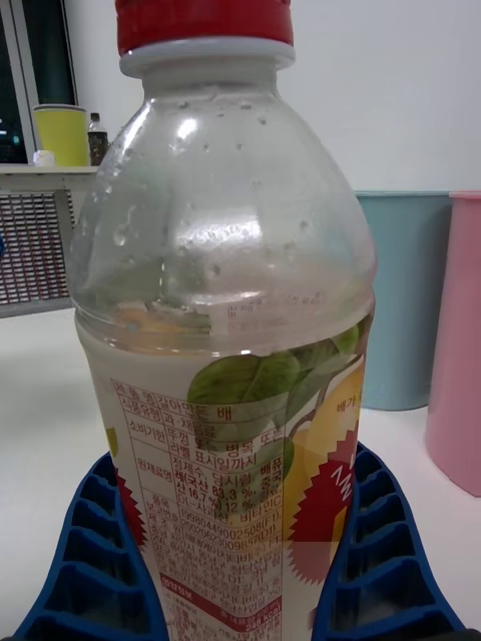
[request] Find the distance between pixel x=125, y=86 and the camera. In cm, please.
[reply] 158.6
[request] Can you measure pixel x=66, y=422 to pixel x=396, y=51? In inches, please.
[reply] 24.8
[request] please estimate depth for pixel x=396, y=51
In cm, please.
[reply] 53.2
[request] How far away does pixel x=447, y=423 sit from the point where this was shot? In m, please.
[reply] 0.314
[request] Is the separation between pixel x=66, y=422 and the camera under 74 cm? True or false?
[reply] true
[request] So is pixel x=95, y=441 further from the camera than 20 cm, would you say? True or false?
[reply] true
